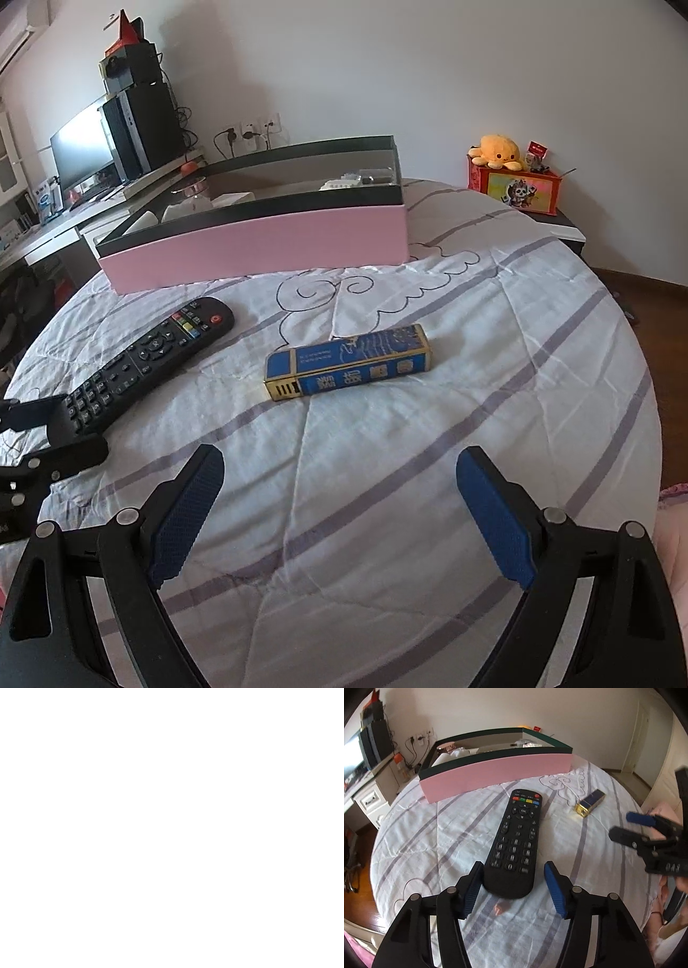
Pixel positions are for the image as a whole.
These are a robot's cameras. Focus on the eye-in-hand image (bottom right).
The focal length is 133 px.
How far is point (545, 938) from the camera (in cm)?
7.9
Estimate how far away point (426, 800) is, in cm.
18.6
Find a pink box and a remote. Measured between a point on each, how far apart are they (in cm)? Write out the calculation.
Pink box: pixel (494, 774), depth ≈ 19.4 cm
Remote: pixel (513, 847), depth ≈ 12.0 cm
Offset in the image plane ≈ 10.7 cm
Depth offset = 19.4 − 12.0 = 7.4 cm
Total distance = √(offset in the image plane² + depth offset²) = √(10.7² + 7.4²) = 13.0 cm
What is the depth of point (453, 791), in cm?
18.6
